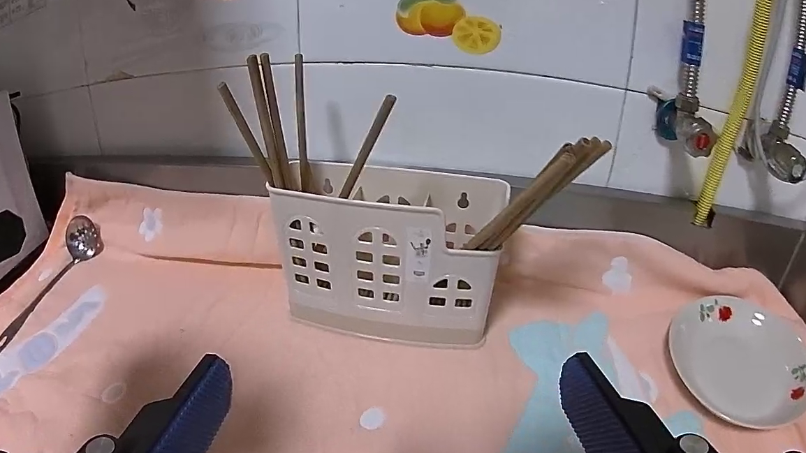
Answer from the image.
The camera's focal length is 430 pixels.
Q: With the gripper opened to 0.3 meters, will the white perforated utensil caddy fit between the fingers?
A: yes
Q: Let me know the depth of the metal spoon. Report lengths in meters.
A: Close to 0.479 meters.
